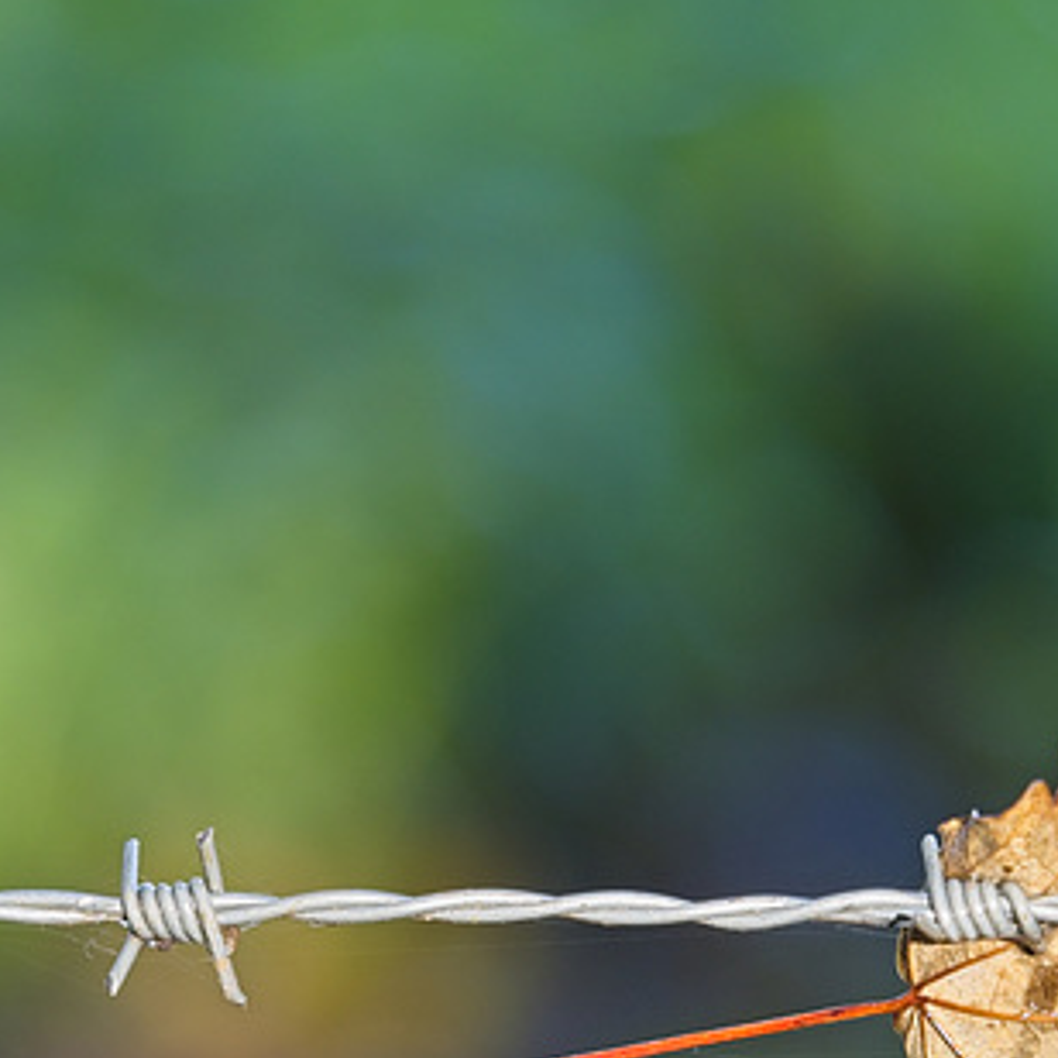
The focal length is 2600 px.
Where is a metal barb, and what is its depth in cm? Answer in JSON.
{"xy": [176, 915], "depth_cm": 26.0}
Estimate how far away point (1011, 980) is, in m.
0.268
